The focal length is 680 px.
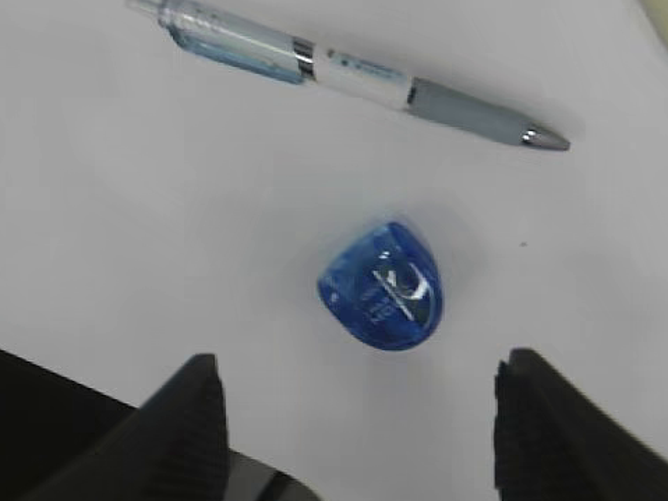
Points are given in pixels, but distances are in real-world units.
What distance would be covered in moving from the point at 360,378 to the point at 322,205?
0.226 ft

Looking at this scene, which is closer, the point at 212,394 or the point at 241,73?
the point at 212,394

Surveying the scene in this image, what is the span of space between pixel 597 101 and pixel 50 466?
0.26m

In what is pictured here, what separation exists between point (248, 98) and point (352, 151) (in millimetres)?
39

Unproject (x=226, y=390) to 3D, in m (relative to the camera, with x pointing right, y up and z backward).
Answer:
(-0.041, -0.054, -0.268)

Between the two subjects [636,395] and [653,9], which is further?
[636,395]

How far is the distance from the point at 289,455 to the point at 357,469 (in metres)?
0.03

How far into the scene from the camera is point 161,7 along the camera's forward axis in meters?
0.22

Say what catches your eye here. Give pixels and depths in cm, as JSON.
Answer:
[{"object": "blue pencil sharpener", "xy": [382, 283], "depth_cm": 23.0}]

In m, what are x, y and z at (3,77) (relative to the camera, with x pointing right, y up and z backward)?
(-0.112, 0.059, -0.239)

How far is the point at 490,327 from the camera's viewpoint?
0.25 metres

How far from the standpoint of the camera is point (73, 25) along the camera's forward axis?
231mm

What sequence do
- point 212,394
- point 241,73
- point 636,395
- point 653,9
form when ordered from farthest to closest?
point 636,395 > point 241,73 > point 653,9 > point 212,394

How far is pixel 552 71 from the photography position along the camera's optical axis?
22.0 centimetres

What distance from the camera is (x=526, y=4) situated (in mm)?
215

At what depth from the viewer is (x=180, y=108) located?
0.774 feet

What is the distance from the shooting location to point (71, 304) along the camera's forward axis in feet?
0.86

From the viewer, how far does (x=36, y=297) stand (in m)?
0.26
